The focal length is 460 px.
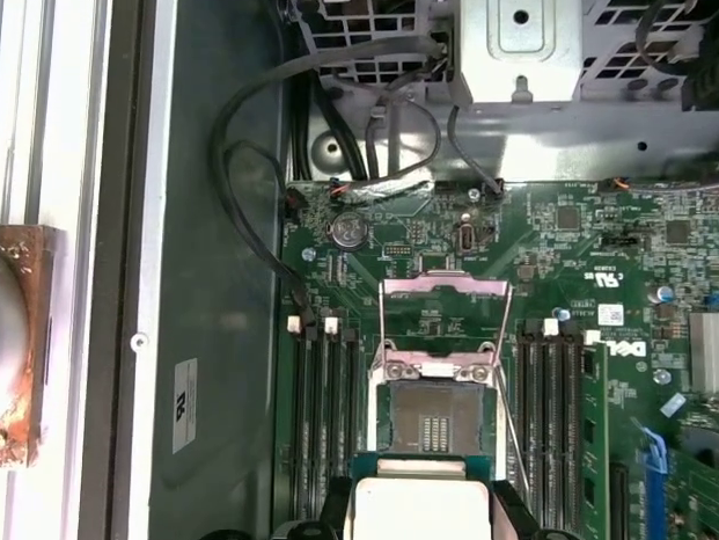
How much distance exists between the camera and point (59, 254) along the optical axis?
0.310 m

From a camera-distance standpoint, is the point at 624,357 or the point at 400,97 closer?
the point at 624,357

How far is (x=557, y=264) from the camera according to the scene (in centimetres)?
25.6

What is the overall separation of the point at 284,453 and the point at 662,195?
25.7cm

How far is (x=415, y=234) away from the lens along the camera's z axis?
26.5 cm

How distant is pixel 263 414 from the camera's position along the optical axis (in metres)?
0.250

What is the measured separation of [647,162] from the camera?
0.886 ft

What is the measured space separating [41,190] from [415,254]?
26.2cm

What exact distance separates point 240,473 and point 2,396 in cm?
18.0

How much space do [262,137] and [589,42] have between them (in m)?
0.173

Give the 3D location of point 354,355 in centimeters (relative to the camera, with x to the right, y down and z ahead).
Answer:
(-0.3, 4.8, 25.9)

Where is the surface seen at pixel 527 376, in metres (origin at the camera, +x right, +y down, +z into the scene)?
(0.091, 0.057, 0.248)

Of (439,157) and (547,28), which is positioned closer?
(547,28)

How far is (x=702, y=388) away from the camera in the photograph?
23.5 centimetres

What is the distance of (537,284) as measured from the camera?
0.840 feet

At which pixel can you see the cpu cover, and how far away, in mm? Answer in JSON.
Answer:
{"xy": [445, 278], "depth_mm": 210}

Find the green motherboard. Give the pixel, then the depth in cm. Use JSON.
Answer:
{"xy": [589, 234], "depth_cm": 25.6}

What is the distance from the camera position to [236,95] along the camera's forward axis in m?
0.181

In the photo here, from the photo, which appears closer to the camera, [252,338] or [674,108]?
[252,338]
